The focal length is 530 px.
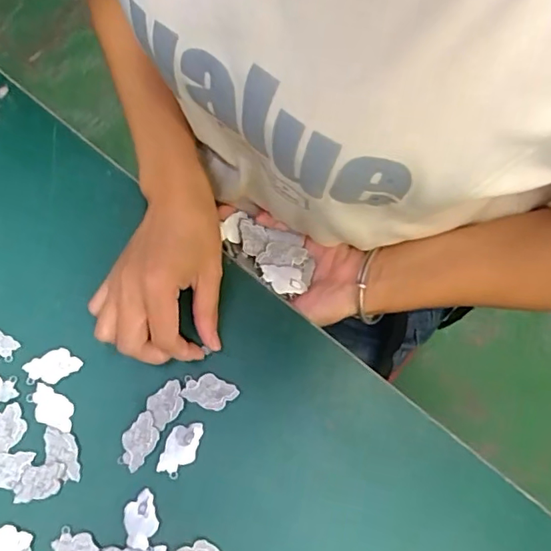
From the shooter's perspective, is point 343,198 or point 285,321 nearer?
point 343,198

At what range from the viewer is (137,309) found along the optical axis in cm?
34.1

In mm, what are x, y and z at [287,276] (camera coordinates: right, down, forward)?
(9, 1, 412)

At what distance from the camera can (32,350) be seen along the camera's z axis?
14.93 inches

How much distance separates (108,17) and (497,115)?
0.972 feet

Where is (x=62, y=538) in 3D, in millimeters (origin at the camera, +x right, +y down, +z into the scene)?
(-137, 169, 342)

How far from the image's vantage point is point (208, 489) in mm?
351

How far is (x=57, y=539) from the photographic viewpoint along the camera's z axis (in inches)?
13.51

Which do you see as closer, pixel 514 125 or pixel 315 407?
pixel 514 125

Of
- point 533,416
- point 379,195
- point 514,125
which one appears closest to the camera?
point 514,125

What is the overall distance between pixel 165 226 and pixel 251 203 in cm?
8.4

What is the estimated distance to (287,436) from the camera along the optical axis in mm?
367

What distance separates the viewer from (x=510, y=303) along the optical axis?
1.191 ft

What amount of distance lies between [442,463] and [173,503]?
18.1 centimetres

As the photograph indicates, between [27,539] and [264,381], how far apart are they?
182 mm

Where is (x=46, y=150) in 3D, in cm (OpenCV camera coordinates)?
(-18.4, -10.0, 42.6)

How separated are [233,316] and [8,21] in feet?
4.579

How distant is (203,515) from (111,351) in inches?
5.04

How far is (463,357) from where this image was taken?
42.33 inches

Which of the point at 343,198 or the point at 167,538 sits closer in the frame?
the point at 343,198

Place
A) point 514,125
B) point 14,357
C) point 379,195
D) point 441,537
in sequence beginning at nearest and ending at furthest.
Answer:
point 514,125 < point 379,195 < point 441,537 < point 14,357

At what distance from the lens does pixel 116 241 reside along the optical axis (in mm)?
406

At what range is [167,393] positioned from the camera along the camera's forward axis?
1.197 ft
